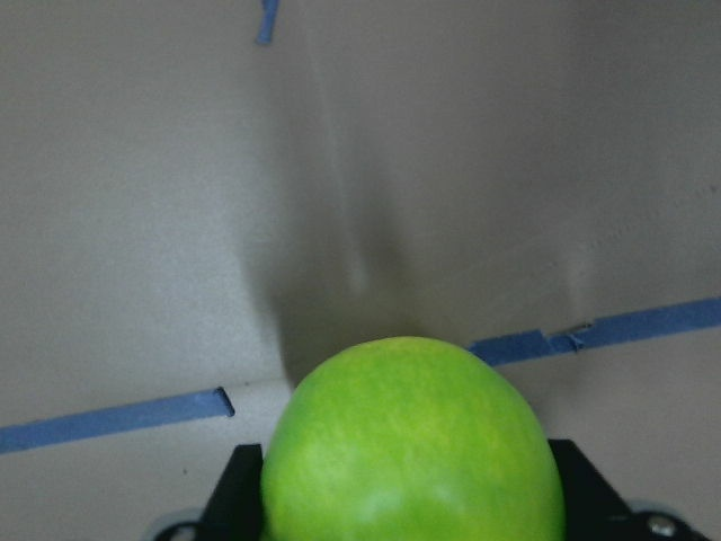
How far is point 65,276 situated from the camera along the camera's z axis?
0.504 feet

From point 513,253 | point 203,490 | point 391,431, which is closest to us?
point 391,431

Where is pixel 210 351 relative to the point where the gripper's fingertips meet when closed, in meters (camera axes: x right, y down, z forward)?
(-0.059, -0.034, 0.000)

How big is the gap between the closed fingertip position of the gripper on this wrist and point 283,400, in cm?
4.1

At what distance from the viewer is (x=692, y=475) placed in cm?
17.2

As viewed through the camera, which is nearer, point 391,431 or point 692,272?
point 391,431

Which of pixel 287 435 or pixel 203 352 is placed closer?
pixel 287 435

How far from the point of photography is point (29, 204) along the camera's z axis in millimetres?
146

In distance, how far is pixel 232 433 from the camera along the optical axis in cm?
17.1

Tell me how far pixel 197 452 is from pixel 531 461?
10.8cm

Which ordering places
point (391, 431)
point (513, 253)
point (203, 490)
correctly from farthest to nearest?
point (203, 490), point (513, 253), point (391, 431)

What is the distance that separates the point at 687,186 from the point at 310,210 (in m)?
0.102

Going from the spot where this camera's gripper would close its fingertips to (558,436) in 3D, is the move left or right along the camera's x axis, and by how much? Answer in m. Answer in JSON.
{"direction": "right", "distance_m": 0.051}

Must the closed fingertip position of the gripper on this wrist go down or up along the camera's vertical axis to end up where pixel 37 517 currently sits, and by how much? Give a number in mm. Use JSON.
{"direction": "down", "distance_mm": 30}

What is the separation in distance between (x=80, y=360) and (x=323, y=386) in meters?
0.084

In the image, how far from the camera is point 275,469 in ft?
0.419

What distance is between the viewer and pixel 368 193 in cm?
14.3

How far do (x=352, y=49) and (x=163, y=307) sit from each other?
91 millimetres

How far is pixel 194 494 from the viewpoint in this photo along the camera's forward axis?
0.587 feet

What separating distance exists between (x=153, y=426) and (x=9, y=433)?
4.9 centimetres

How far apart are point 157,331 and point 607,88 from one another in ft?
0.468

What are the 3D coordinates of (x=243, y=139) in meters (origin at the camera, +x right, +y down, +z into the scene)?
(-0.031, -0.035, 0.139)

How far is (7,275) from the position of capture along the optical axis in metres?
0.154

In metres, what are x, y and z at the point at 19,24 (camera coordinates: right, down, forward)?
(-0.086, -0.062, 0.131)

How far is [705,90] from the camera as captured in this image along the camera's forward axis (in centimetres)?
13.2

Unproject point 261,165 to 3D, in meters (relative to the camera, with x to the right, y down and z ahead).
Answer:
(-0.027, -0.029, 0.141)

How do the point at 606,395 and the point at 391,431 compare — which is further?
the point at 606,395
